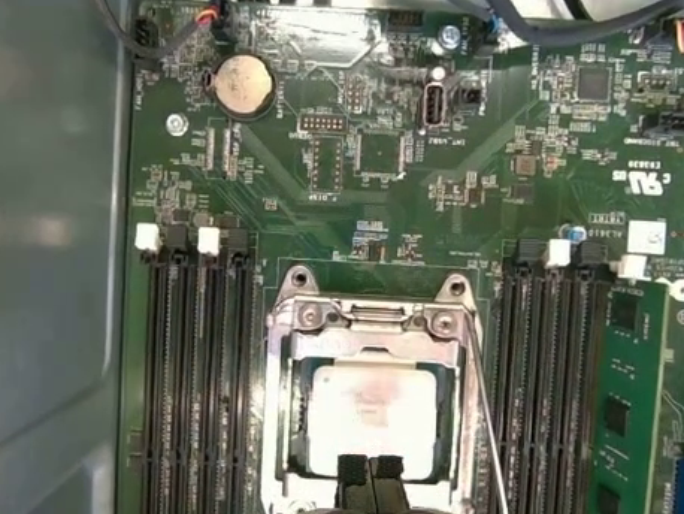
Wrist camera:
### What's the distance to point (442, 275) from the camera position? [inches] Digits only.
8.3

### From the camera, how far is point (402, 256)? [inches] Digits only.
8.3

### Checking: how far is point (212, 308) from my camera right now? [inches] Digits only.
8.2

